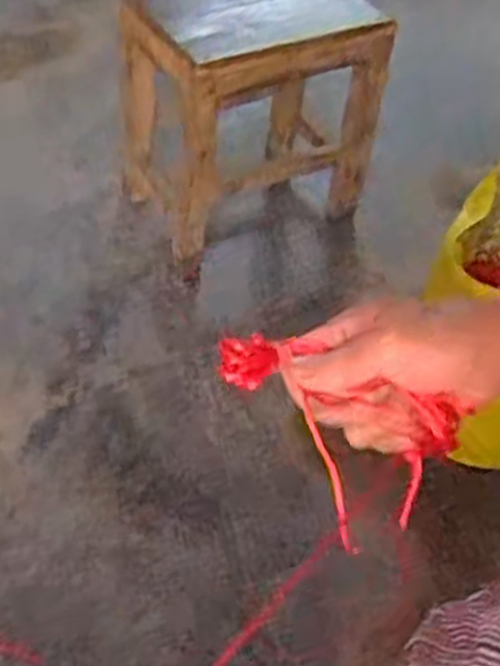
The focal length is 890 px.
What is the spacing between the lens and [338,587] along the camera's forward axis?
2.760ft

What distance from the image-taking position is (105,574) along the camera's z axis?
0.87m

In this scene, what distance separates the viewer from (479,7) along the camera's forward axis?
1.55 metres

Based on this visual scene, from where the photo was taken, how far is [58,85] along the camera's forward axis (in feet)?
4.67

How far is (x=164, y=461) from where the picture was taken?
0.95 m

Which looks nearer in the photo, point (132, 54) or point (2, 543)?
point (2, 543)

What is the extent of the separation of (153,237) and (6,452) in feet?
1.20

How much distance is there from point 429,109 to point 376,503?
755 millimetres

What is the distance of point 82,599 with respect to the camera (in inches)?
33.23

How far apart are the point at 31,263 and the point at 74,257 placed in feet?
0.18

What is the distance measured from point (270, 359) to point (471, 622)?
0.17m

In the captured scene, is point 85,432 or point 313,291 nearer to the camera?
point 85,432

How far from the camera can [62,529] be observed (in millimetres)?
888

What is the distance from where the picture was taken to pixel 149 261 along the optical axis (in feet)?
3.80

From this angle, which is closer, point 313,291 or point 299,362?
point 299,362

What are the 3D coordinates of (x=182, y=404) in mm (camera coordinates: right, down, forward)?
(-76, 80, 1006)

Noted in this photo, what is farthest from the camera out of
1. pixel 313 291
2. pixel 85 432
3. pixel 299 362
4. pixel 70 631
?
pixel 313 291

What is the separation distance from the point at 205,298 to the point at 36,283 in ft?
0.70

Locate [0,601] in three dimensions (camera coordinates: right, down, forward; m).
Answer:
(-0.235, 0.252, 0.831)

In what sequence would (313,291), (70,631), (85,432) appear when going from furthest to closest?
(313,291) > (85,432) > (70,631)

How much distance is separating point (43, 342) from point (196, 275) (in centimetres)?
21.3

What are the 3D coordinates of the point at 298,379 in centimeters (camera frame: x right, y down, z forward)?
(2.6, 2.6, 48.7)

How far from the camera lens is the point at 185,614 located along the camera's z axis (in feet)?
2.77
